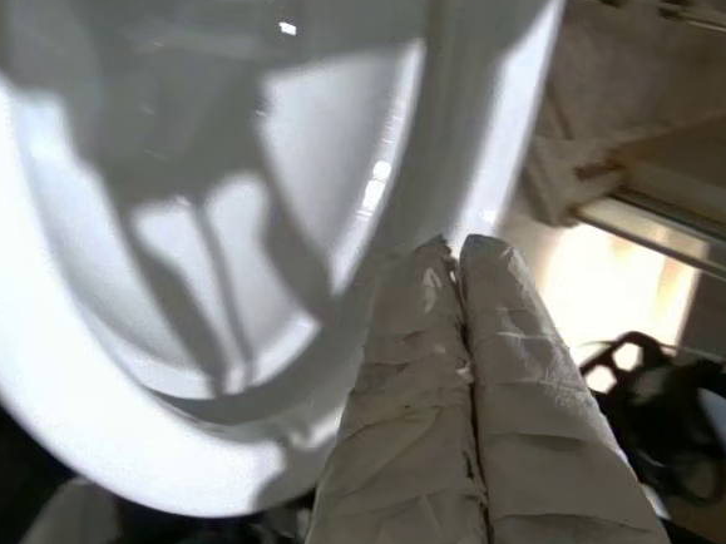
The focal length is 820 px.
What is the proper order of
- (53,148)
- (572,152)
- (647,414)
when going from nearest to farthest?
(53,148), (647,414), (572,152)

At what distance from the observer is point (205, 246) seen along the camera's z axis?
495 mm

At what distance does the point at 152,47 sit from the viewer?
1.562 feet

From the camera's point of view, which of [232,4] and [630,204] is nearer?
[232,4]

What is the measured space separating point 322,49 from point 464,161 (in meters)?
0.111

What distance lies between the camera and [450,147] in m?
0.484

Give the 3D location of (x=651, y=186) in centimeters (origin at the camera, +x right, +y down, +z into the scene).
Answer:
(47.9, -14.1, 135.0)

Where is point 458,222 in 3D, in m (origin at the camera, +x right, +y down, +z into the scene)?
(0.056, -0.028, 0.478)

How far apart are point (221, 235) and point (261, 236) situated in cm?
2.6

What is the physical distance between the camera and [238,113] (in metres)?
0.503

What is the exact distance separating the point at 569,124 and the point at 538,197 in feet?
0.401

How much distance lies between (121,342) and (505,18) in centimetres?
26.8

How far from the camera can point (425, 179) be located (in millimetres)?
498

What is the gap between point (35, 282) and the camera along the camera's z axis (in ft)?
0.996

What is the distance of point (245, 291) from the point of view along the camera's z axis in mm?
504

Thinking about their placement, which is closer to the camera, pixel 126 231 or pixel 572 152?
pixel 126 231

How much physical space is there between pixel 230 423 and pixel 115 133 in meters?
0.175

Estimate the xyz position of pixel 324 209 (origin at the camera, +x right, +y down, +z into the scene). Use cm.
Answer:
(-2.4, -3.8, 51.6)

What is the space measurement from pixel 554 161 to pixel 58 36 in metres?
0.949

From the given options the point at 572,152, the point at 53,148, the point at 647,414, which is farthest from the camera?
the point at 572,152

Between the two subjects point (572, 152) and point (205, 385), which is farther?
point (572, 152)

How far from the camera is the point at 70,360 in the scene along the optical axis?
32.5cm

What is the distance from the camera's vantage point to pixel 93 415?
1.118ft
